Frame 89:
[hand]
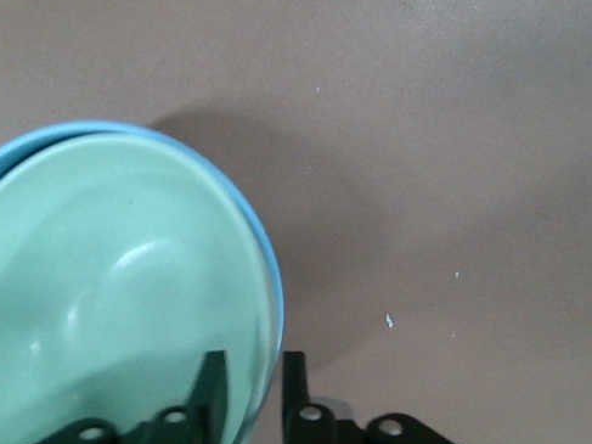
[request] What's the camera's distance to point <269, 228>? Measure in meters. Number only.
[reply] 0.207
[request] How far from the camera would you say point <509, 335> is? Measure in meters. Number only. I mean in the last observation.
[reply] 0.207
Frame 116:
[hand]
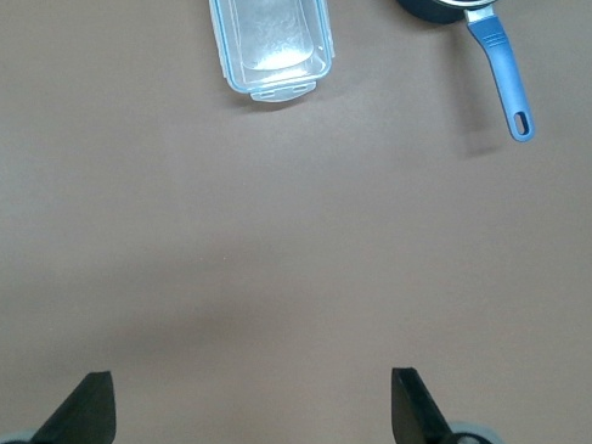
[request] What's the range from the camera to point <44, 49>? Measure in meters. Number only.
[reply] 0.614
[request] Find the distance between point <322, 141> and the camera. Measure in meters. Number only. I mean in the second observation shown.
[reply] 0.648
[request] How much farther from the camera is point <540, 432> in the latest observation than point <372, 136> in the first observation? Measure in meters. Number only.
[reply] 0.513
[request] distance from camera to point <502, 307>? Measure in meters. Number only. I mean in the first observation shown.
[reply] 0.206
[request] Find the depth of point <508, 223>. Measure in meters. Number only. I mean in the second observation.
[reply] 0.674
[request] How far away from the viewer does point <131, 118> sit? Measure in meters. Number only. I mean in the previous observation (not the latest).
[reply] 0.202
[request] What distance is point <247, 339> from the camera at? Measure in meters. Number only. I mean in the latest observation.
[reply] 0.672
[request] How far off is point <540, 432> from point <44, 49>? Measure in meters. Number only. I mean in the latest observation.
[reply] 0.893
